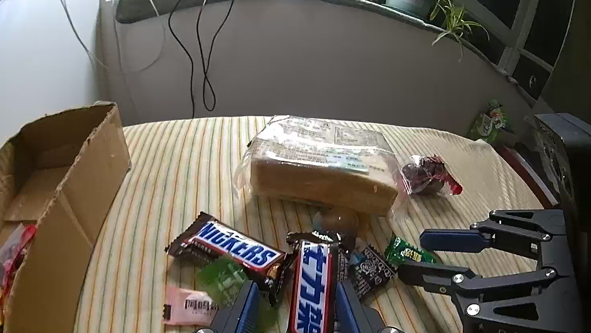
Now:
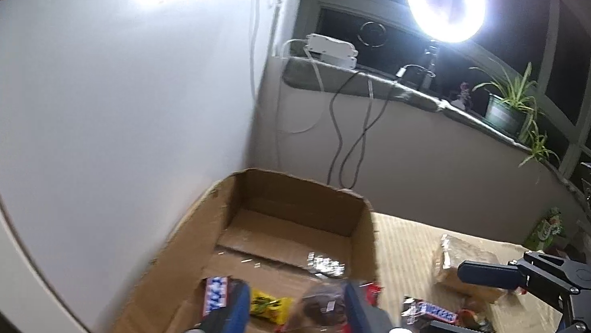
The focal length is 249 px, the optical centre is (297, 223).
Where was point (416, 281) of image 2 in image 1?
[217, 199]
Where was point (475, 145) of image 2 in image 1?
[368, 28]
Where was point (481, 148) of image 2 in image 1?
[378, 32]
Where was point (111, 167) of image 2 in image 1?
out of view
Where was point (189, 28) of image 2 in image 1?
out of view
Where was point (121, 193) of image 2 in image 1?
out of view
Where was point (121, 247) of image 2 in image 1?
out of view
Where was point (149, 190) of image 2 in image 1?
out of view
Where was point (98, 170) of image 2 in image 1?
out of view
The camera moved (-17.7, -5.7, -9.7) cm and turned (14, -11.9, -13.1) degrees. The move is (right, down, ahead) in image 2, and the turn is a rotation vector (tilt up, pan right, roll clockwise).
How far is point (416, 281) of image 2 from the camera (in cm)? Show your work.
Match in image 1: (217, 199)
Lens distortion: too large to triangulate
Depth by eye ~ 29.0 cm
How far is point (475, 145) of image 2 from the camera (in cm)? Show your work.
Match in image 1: (368, 28)
Lens distortion: too large to triangulate
Depth by eye ~ 57.9 cm
